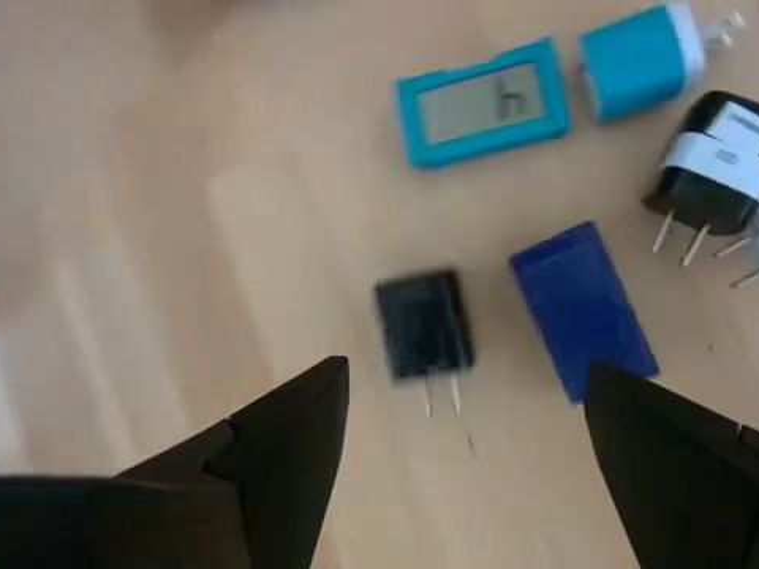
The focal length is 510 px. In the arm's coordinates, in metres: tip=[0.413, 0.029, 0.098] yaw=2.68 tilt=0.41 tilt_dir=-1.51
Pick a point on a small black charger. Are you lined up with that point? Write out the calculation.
Small black charger: pixel (424, 323)
Spot straight below the gripper: (496, 336)
Gap right in the picture ≈ -0.024 m
Gap up in the picture ≈ 0.007 m
Picture right, in the arm's axes = (cos(yaw), sin(yaw)) = (cos(2.68), sin(2.68)) = (-0.895, 0.445)
Picture up, in the arm's axes = (-sin(yaw), cos(yaw)) = (-0.445, -0.895)
Move = gap right × picture right + gap up × picture up = -0.024 × (-0.895, 0.445) + 0.007 × (-0.445, -0.895) = (0.018, -0.017) m
Goal = tip + move = (0.413, 0.029) + (0.018, -0.017) = (0.431, 0.012) m
Length of the move = √(0.018² + (-0.017)²) = 0.025 m
Lined up (within 0.02 m)? 0.025 ≥ 0.02, so no
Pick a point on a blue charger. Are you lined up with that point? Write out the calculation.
Blue charger: pixel (642, 59)
Spot straight below the gripper: (496, 336)
Gap right in the picture ≈ 0.051 m
Gap up in the picture ≈ 0.097 m
Picture right, in the arm's axes = (cos(yaw), sin(yaw)) = (cos(2.68), sin(2.68)) = (-0.895, 0.445)
Picture up, in the arm's axes = (-sin(yaw), cos(yaw)) = (-0.445, -0.895)
Move = gap right × picture right + gap up × picture up = 0.051 × (-0.895, 0.445) + 0.097 × (-0.445, -0.895) = (-0.089, -0.064) m
Goal = tip + move = (0.413, 0.029) + (-0.089, -0.064) = (0.324, -0.035) m
Length of the move = √((-0.089)² + (-0.064)²) = 0.110 m
Lined up (within 0.02 m)? 0.110 ≥ 0.02, so no
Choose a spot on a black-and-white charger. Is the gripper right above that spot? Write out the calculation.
Black-and-white charger: pixel (717, 155)
Spot straight below the gripper: (496, 336)
Gap right in the picture ≈ 0.073 m
Gap up in the picture ≈ 0.063 m
Picture right, in the arm's axes = (cos(yaw), sin(yaw)) = (cos(2.68), sin(2.68)) = (-0.895, 0.445)
Picture up, in the arm's axes = (-sin(yaw), cos(yaw)) = (-0.445, -0.895)
Move = gap right × picture right + gap up × picture up = 0.073 × (-0.895, 0.445) + 0.063 × (-0.445, -0.895) = (-0.093, -0.024) m
Goal = tip + move = (0.413, 0.029) + (-0.093, -0.024) = (0.320, 0.005) m
Length of the move = √((-0.093)² + (-0.024)²) = 0.096 m
Lined up (within 0.02 m)? 0.096 ≥ 0.02, so no
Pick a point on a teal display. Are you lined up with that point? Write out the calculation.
Teal display: pixel (479, 103)
Spot straight below the gripper: (496, 336)
Gap right in the picture ≈ -0.006 m
Gap up in the picture ≈ 0.092 m
Picture right, in the arm's axes = (cos(yaw), sin(yaw)) = (cos(2.68), sin(2.68)) = (-0.895, 0.445)
Picture up, in the arm's axes = (-sin(yaw), cos(yaw)) = (-0.445, -0.895)
Move = gap right × picture right + gap up × picture up = -0.006 × (-0.895, 0.445) + 0.092 × (-0.445, -0.895) = (-0.036, -0.085) m
Goal = tip + move = (0.413, 0.029) + (-0.036, -0.085) = (0.377, -0.056) m
Length of the move = √((-0.036)² + (-0.085)²) = 0.092 m
Lined up (within 0.02 m)? 0.092 ≥ 0.02, so no
